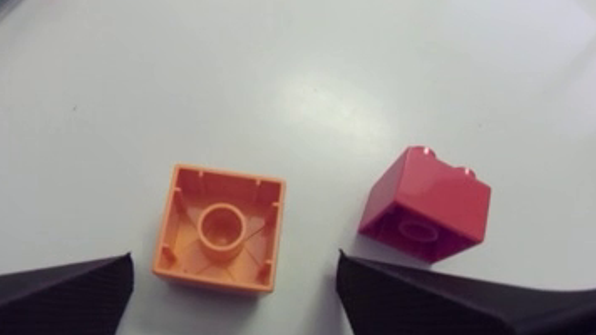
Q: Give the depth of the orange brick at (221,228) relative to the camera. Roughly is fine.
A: 0.10 meters
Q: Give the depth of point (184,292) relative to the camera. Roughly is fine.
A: 0.11 meters
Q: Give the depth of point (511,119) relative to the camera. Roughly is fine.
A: 0.17 meters
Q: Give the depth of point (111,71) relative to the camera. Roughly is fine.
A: 0.14 meters
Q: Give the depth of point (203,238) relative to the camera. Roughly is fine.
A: 0.10 meters
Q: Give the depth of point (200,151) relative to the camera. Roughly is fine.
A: 0.13 meters
